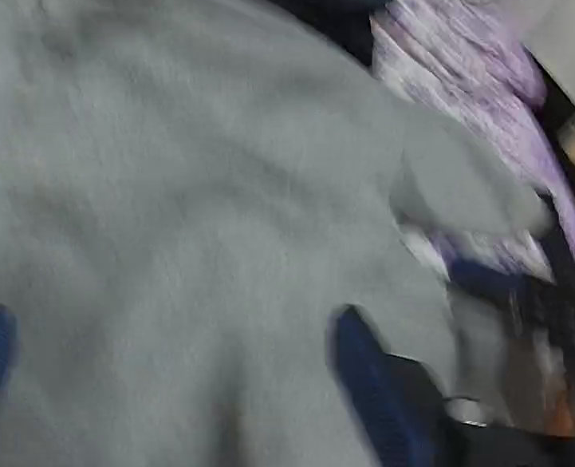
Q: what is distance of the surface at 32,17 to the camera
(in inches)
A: ~8.1 inches
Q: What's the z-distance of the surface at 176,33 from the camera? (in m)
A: ~0.262 meters
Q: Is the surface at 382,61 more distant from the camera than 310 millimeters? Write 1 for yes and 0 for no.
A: 1
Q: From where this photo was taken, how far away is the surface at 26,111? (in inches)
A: ~6.7 inches
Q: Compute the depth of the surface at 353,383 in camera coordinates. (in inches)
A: ~4.2 inches
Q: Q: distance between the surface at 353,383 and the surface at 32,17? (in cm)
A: ~22.3 centimeters
